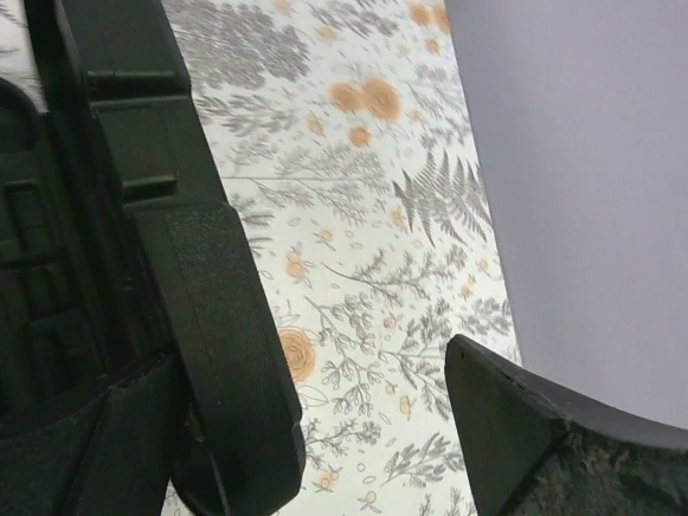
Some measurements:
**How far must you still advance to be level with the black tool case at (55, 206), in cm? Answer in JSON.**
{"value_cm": 12.0}

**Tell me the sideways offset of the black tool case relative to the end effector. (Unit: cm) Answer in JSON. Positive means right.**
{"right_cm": -15.0}

